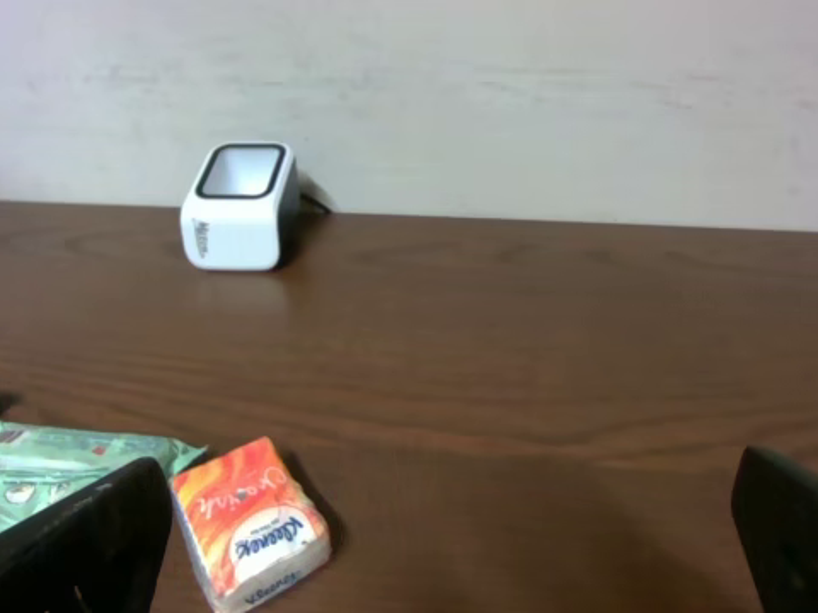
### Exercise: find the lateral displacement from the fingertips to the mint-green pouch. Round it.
8 in left

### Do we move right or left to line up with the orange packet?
left

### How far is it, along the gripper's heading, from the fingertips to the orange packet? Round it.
roughly 4 in

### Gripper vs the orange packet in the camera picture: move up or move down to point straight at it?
down

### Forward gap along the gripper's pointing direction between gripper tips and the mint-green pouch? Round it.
roughly 6 in

